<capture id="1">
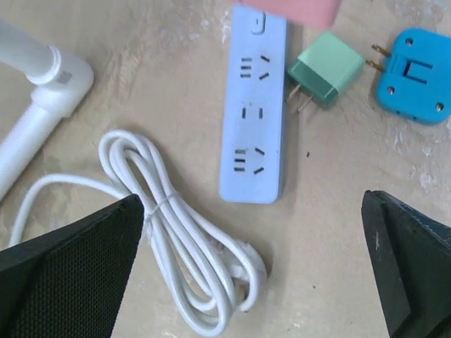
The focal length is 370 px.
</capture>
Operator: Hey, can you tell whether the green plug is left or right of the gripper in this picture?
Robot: right
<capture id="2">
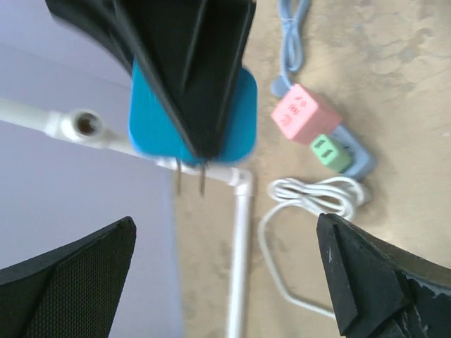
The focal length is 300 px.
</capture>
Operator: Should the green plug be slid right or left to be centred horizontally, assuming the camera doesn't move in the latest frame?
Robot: left
